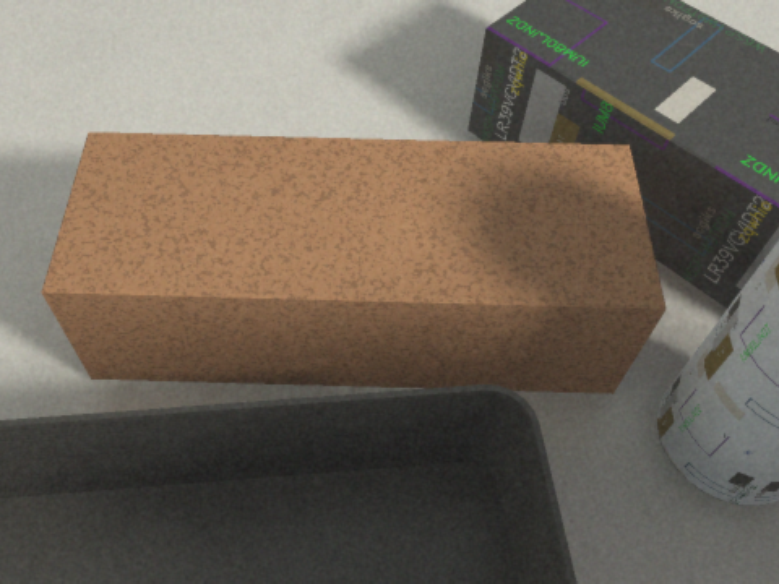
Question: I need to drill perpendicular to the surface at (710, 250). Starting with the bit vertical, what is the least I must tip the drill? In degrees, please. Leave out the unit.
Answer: 90

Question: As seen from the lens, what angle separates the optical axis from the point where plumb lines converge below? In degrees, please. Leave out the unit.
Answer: 34

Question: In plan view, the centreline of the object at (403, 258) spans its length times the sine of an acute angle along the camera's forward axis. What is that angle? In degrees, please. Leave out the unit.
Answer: 0

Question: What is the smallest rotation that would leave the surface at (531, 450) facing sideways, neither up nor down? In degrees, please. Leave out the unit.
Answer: 1

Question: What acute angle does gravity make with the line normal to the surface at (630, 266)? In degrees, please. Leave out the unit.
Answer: 0

